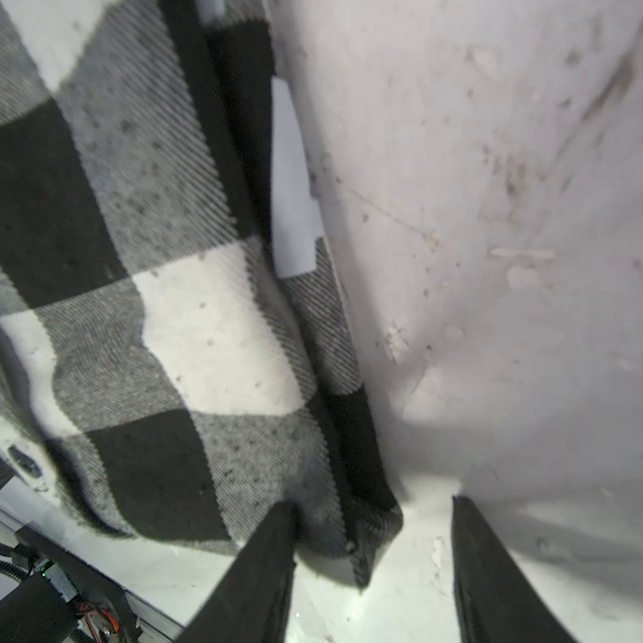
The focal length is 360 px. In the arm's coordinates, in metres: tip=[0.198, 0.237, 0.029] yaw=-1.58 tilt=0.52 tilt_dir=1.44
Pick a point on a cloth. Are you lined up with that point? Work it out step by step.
Cloth: pixel (65, 148)
Spot straight below the gripper: (365, 519)
Error right in the picture ~ -0.065 m
Error up in the picture ~ 0.083 m
Picture right, in the arm's axes = (cos(yaw), sin(yaw)) = (cos(-1.58), sin(-1.58)) = (-0.009, -1.000)
Picture up, in the arm's axes = (-sin(yaw), cos(yaw)) = (1.000, -0.009)
Move = error right * picture right + error up * picture up = -0.065 * (-0.009, -1.000) + 0.083 * (1.000, -0.009) = (0.084, 0.064) m
Target = tip + move = (0.198, 0.237) + (0.084, 0.064) = (0.282, 0.301) m
Distance to move = sqrt(0.084**2 + 0.064**2) = 0.106 m
Lined up (within 0.02 m)? 0.106 >= 0.02, so no
